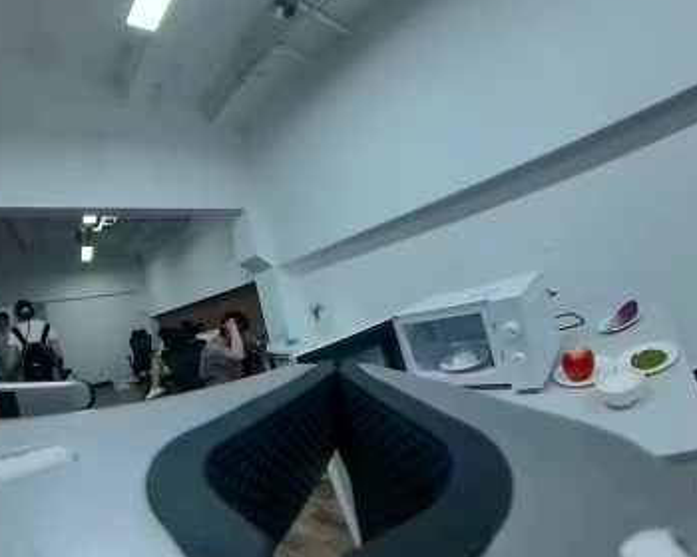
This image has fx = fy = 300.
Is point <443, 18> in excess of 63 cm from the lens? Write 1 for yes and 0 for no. 1
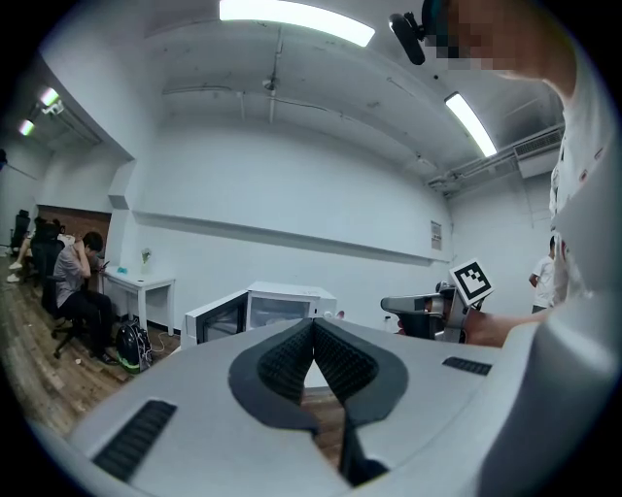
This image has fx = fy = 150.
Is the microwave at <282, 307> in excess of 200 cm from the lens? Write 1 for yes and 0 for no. 0
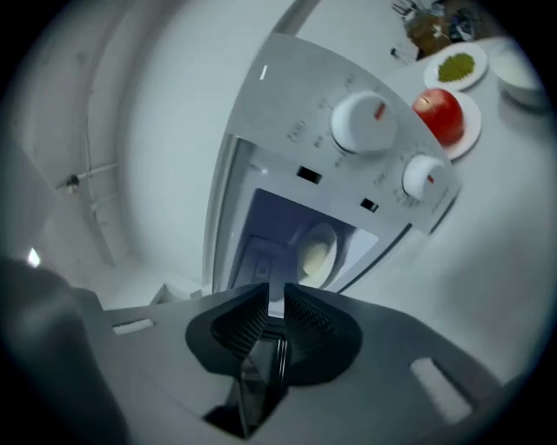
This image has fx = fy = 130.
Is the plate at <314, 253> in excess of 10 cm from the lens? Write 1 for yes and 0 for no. 1
